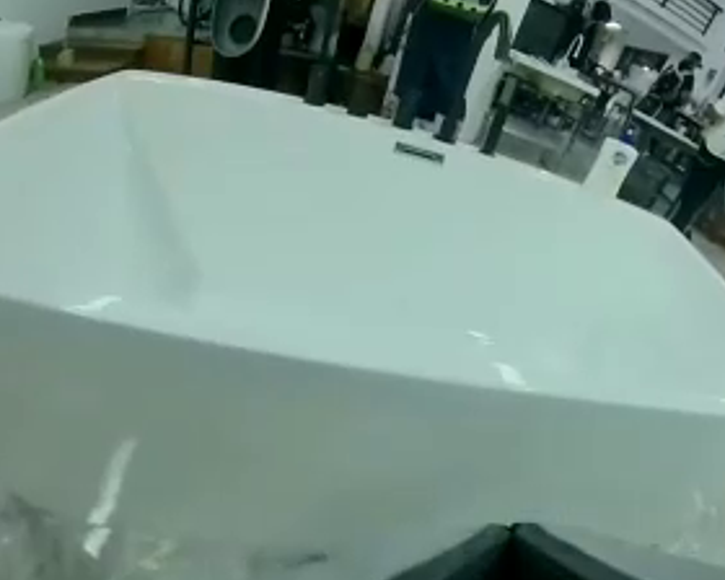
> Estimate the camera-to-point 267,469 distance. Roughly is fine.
Around 481mm
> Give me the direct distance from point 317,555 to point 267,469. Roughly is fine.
Around 267mm
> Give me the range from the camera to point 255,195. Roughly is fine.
Around 925mm
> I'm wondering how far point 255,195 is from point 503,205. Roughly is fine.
Around 559mm
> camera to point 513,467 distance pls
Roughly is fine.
Around 427mm
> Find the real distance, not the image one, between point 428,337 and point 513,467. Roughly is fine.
Around 614mm
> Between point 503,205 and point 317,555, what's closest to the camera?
Point 317,555
